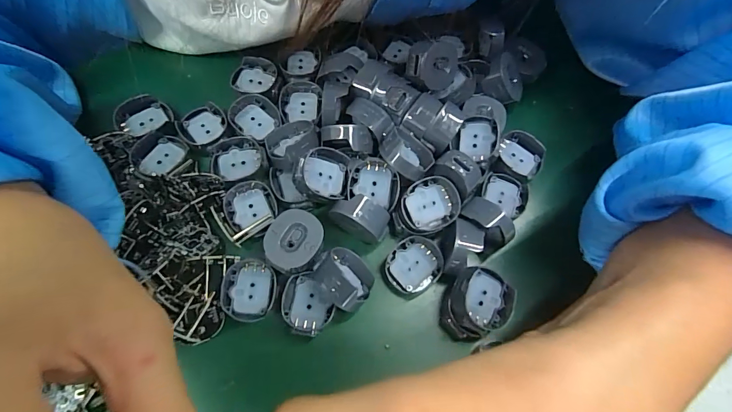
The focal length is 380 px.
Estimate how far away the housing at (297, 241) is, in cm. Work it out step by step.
Opposite edges: (293, 208), (293, 273)
True size ≈ 3.1 cm
Apparent size = 273 − 208 = 65 px
Distance from the camera = focal length × true size / apparent size = 380 × 3.1 / 65 = 18.1 cm
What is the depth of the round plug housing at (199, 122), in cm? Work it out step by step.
Opposite edges: (182, 137), (225, 115)
True size ≈ 2.6 cm
Apparent size = √((225 − 182)² + (137 − 115)²) = 48 px
Distance from the camera = focal length × true size / apparent size = 380 × 2.6 / 48 = 20.6 cm
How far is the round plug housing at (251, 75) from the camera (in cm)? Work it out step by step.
Opposite edges: (231, 76), (277, 76)
True size ≈ 2.7 cm
Apparent size = 277 − 231 = 46 px
Distance from the camera = focal length × true size / apparent size = 380 × 2.7 / 46 = 22.3 cm
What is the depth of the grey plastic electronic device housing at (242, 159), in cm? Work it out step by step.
Opposite edges: (210, 161), (267, 161)
True size ≈ 3.0 cm
Apparent size = 267 − 210 = 57 px
Distance from the camera = focal length × true size / apparent size = 380 × 3.0 / 57 = 20.0 cm
